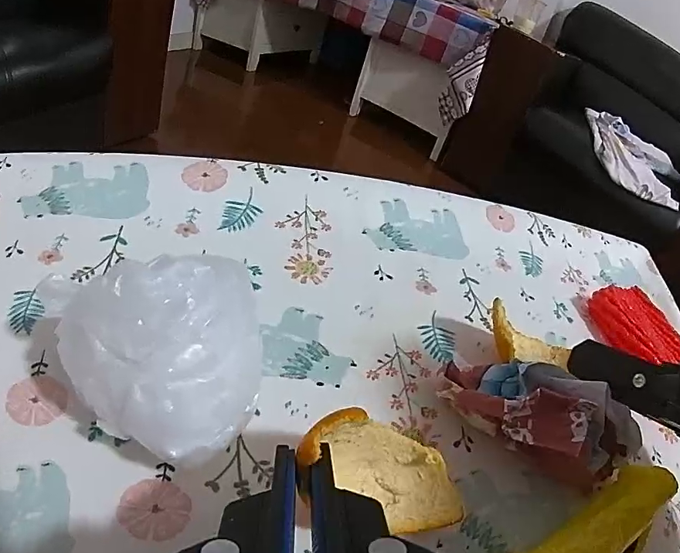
[INFO] the surface at <178, 183> distance from viewpoint: 23.5 centimetres
[INFO] the surface at <579, 394> distance from viewpoint: 16.2 centimetres
[INFO] spatial distance the surface at <253, 51> to the surface at <178, 183>: 187.2 centimetres
[INFO] the surface at <518, 271> distance to camera: 27.8 centimetres
